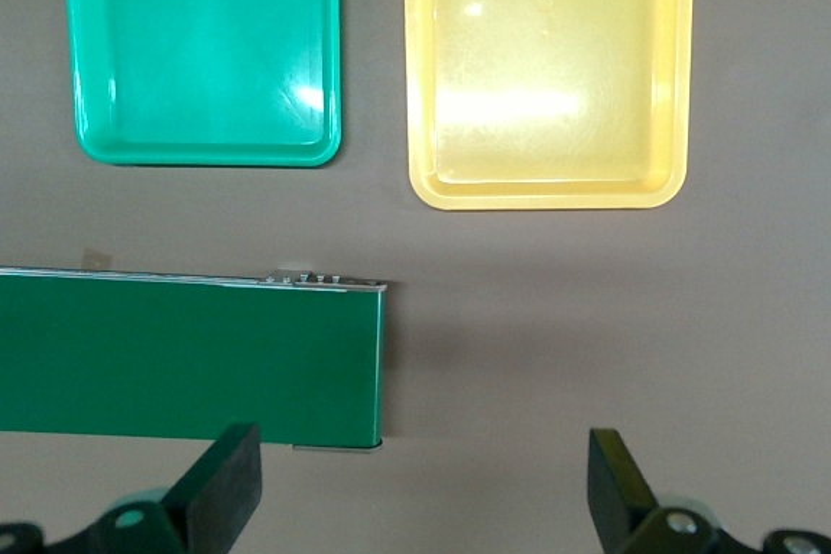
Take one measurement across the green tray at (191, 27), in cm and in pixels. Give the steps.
Real size ≈ 25.3 cm
Edge pixels: (70, 27), (338, 27)
Size in pixels = 338 - 70 = 268 px
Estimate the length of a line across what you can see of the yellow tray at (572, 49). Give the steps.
Real size ≈ 26.3 cm
Edge pixels: (408, 49), (688, 49)
Size in pixels = 688 - 408 = 280 px
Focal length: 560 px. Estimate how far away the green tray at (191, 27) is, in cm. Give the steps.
Depth = focal length · real size / size in pixels = 560 · 25.3 / 268 = 52.9 cm
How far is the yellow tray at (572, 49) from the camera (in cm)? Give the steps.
Depth = focal length · real size / size in pixels = 560 · 26.3 / 280 = 52.6 cm
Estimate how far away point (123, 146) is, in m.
0.542
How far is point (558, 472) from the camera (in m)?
0.596
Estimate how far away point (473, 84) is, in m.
0.545
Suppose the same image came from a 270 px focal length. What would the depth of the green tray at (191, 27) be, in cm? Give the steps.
Depth = focal length · real size / size in pixels = 270 · 25.3 / 268 = 25.5 cm
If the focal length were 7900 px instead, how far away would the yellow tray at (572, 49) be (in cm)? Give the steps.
Depth = focal length · real size / size in pixels = 7900 · 26.3 / 280 = 742.0 cm
